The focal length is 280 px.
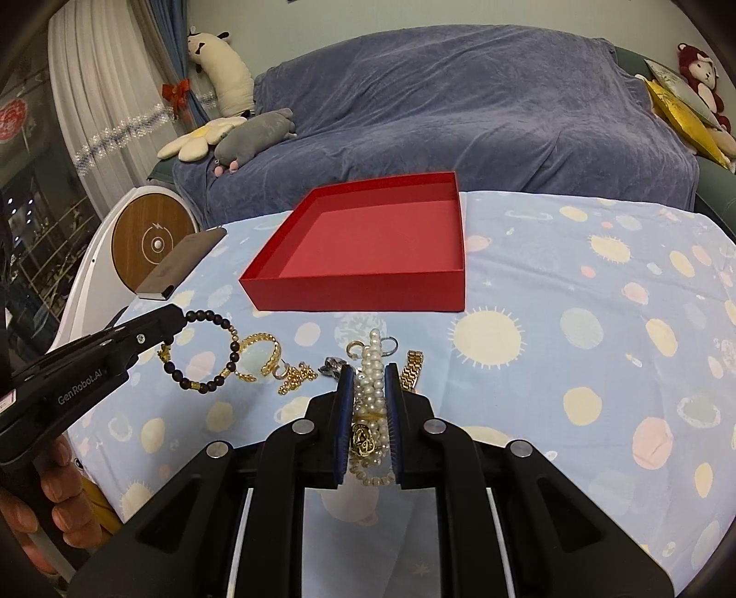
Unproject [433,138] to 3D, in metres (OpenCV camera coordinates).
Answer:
(0.199, -0.490, 0.754)

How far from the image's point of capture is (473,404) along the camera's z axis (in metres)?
0.189

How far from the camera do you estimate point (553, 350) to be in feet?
0.654

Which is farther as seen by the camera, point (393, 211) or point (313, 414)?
point (393, 211)

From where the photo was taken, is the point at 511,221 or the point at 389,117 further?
the point at 389,117

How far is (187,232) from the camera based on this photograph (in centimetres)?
107.5

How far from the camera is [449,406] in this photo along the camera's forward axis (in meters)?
0.193

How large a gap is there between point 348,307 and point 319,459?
22.6 cm

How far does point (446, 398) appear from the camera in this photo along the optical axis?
199 millimetres

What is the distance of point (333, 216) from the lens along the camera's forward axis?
1.509ft

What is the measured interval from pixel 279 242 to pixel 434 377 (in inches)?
10.68

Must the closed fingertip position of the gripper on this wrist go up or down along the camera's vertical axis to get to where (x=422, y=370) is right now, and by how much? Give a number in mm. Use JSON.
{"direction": "down", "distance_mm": 22}

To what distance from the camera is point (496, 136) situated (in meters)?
0.685

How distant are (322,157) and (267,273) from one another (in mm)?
704

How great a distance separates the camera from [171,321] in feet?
0.463

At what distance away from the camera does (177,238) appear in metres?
1.021

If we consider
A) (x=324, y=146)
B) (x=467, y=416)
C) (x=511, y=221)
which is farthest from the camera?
(x=324, y=146)

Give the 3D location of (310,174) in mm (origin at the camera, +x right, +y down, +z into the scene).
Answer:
(-199, -432, 903)

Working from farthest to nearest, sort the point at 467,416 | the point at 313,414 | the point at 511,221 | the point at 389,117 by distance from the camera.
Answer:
the point at 389,117
the point at 511,221
the point at 467,416
the point at 313,414

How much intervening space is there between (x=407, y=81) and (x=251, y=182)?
78.6cm

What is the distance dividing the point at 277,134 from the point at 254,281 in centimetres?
116.6

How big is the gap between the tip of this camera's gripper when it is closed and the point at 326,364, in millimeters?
113

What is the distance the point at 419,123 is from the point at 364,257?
29.99 inches

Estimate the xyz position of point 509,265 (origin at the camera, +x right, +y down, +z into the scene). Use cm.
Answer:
(15.5, -3.6, 28.2)

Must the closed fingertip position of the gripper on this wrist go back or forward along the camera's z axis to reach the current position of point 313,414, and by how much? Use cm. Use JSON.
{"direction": "back", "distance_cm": 4.6}

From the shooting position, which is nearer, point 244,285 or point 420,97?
point 244,285

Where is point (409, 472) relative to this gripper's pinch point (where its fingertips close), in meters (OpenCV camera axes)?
(0.009, 0.006, -0.070)
